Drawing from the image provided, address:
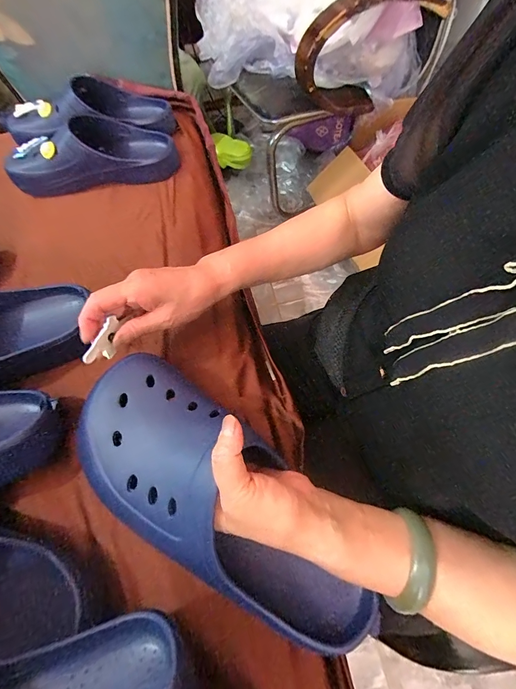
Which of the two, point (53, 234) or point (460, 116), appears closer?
point (460, 116)

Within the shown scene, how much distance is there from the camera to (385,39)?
788 mm

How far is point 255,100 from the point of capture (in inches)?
35.40

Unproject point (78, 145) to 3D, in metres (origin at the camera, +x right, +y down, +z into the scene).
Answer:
(-0.256, -0.286, 0.465)

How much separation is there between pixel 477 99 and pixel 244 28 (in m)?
0.940

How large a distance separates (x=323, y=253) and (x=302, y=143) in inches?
50.62

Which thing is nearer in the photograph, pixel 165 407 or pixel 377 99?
pixel 165 407

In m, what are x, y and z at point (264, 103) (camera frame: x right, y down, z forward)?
(0.019, -0.694, 0.901)

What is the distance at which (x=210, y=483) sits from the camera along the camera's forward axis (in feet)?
0.809

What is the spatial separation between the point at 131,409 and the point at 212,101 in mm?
1780

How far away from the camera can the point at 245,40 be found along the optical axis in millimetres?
853

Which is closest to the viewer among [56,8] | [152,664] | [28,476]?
[152,664]

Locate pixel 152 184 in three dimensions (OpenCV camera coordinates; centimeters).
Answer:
(-16.8, -25.7, 51.8)

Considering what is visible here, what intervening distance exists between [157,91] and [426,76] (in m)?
0.844

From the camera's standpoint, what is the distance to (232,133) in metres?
1.334

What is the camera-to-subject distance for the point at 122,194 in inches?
20.81

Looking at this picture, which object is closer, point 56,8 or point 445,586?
point 445,586

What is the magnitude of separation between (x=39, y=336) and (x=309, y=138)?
4.747 feet

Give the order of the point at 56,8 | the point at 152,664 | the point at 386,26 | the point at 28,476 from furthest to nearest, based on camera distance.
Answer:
the point at 386,26
the point at 56,8
the point at 28,476
the point at 152,664

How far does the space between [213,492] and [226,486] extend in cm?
1.9

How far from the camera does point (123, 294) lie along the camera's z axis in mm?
300

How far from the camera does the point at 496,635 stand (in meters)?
0.234

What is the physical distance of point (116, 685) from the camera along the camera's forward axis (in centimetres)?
23.7
